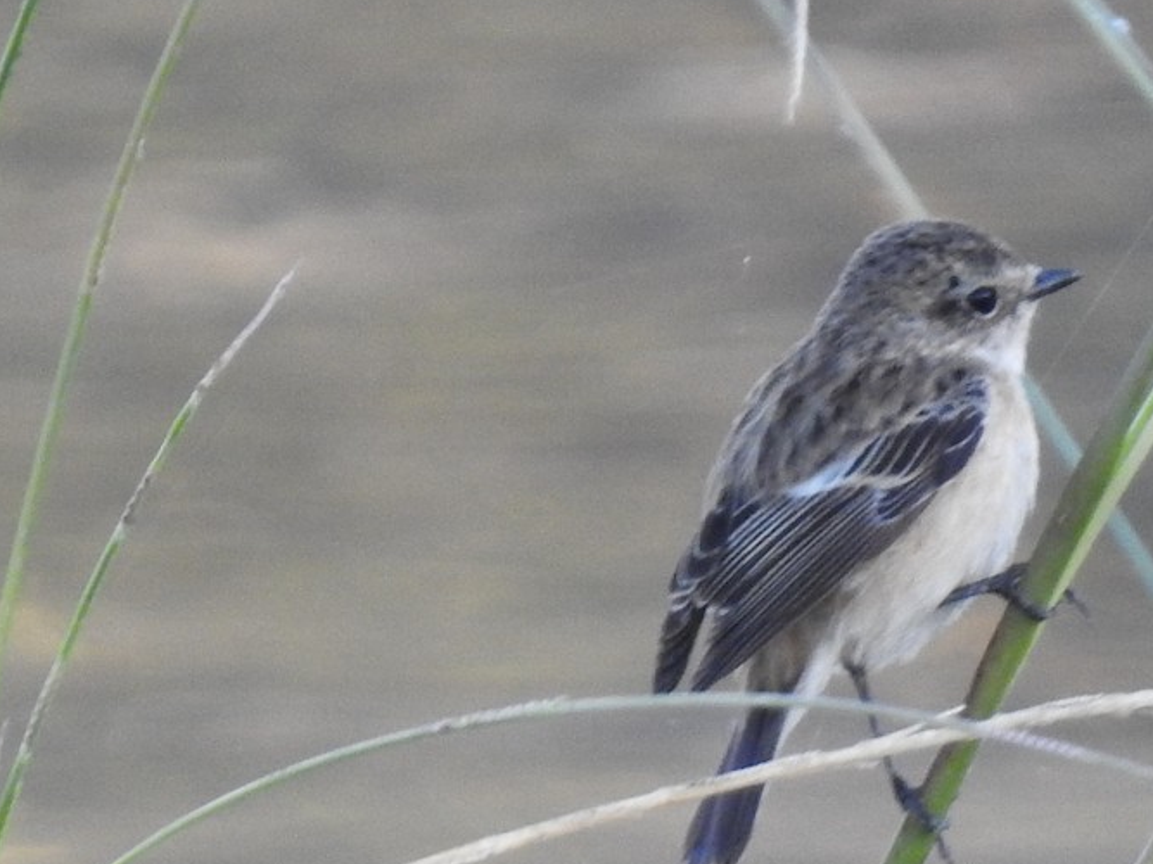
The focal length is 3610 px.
Query: Tell me the distance between the camera and the bird at column 859, row 493. Give it in centimeters. Number only.
Result: 59.7
Query: Depth of the spot at column 903, row 540 from the viewer, in centimeters? Number only.
Result: 59.3
Query: distance camera the spot at column 768, row 503
Give it in centimeters. Number only.
Result: 59.1
